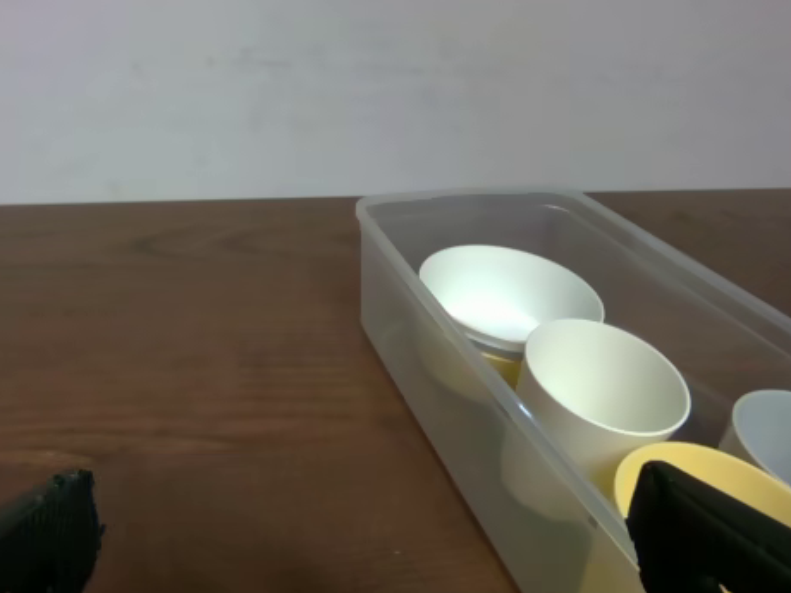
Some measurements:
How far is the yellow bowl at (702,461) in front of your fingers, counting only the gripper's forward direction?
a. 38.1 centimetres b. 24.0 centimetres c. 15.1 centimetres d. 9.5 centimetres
d
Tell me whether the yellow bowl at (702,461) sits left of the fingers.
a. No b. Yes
a
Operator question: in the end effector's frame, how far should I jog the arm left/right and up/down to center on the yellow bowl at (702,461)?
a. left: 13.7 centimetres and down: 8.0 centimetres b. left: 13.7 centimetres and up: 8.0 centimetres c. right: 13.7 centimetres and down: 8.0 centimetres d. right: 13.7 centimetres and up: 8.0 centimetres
c
